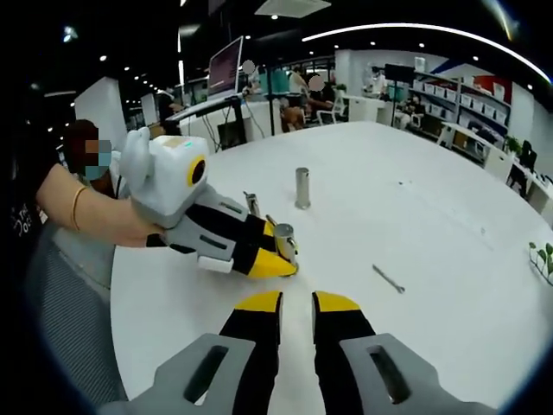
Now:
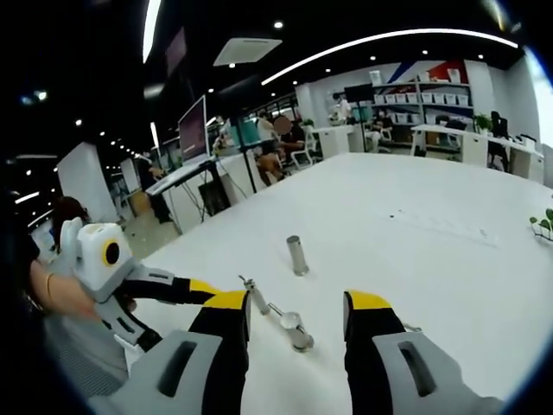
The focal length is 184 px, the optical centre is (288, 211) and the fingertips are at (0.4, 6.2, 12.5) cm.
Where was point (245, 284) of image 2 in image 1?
[247, 198]
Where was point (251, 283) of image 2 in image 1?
[252, 197]
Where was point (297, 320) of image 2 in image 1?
[289, 232]
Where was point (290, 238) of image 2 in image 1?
[300, 169]
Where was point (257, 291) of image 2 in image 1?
[257, 207]
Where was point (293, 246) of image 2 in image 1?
[301, 178]
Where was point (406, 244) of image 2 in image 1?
[408, 212]
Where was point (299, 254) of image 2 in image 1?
[304, 188]
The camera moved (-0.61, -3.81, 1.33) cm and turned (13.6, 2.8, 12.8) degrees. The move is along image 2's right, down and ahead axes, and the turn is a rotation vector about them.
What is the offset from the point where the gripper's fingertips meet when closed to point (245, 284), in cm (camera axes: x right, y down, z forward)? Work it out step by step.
In image 1: (247, 198)
Lens distortion: too large to triangulate
Estimated depth ≈ 19.8 cm
Right of the camera ≈ -5.0 cm
Down from the camera ≈ 8.6 cm
Offset = (right, down, depth) - fingertips = (-5.0, 8.6, 19.8) - (0.4, 6.2, 12.5) = (-5.4, 2.4, 7.3) cm
If I closed now, would that point be between the fingertips? no
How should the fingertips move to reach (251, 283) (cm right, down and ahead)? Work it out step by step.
In image 1: (252, 197)
Lens distortion: too large to triangulate
Estimated depth ≈ 19.9 cm
Right of the camera ≈ -4.3 cm
Down from the camera ≈ 8.4 cm
Offset = (right, down, depth) - fingertips = (-4.3, 8.4, 19.9) - (0.4, 6.2, 12.5) = (-4.7, 2.2, 7.4) cm
If I closed now, would that point be between the fingertips? no
